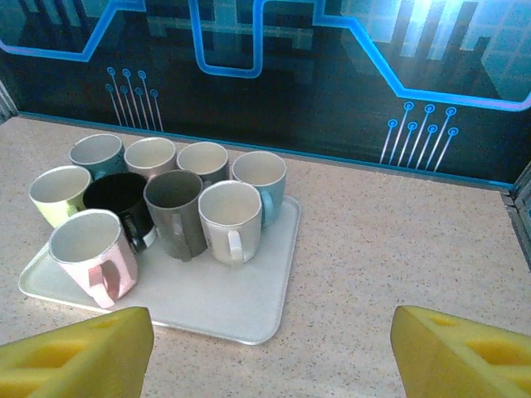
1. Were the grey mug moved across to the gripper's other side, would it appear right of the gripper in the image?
Yes.
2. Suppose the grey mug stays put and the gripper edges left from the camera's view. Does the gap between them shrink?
Yes.
